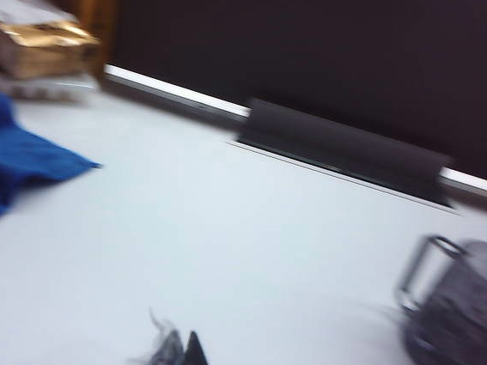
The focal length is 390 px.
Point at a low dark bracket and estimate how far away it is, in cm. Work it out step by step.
Pixel: (341, 147)
Edges: (246, 118), (440, 181)
Apparent size = sqrt((440 - 246)^2 + (181 - 118)^2) = 204 px
Real size ≈ 35.9 cm
Depth = focal length * real size / apparent size = 390 * 35.9 / 204 = 68.6 cm
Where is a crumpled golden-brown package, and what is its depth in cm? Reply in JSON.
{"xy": [35, 44], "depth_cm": 54.4}
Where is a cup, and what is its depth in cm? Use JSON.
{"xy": [451, 319], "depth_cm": 29.3}
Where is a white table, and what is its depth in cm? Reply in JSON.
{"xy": [194, 241], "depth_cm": 39.0}
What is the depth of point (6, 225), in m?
0.344
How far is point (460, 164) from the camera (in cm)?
70.9
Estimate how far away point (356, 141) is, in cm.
69.0
